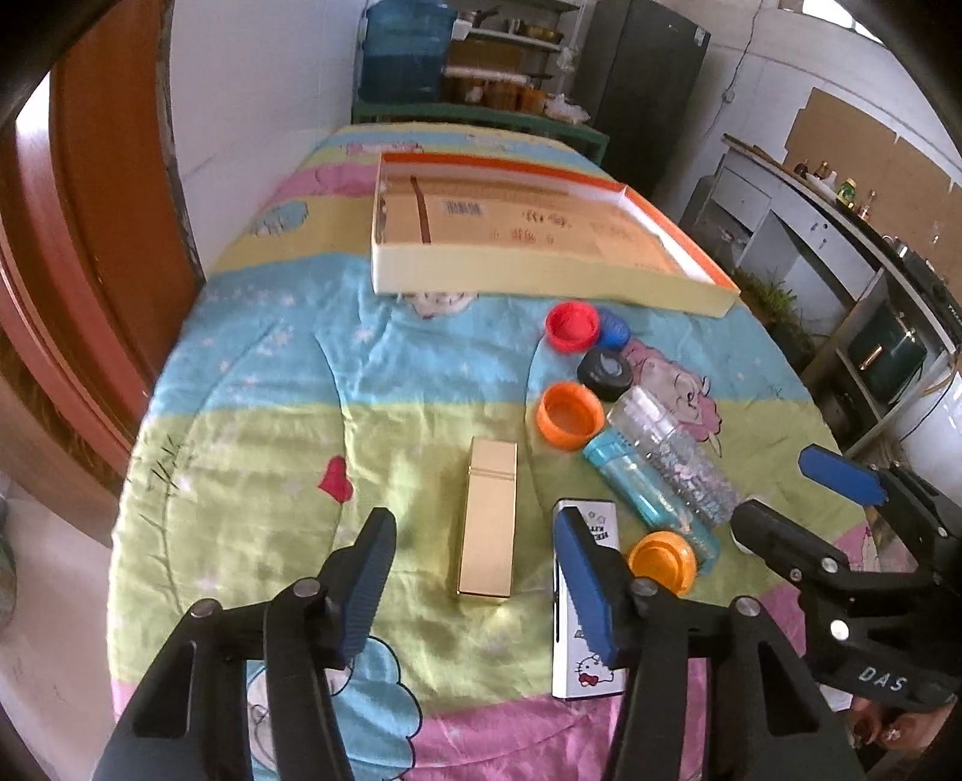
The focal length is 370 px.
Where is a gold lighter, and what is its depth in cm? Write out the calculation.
Pixel: (486, 549)
Opposite edges: (464, 516), (515, 520)
Apparent size = √((515 − 464)² + (520 − 516)²) = 51 px
True size ≈ 1.8 cm
Distance = focal length × true size / apparent size = 370 × 1.8 / 51 = 13.1 cm
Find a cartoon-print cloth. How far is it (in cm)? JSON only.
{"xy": [312, 399], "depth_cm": 15.5}
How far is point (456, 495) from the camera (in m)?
0.141
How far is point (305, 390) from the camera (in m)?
0.157
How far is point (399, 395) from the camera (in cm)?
16.4
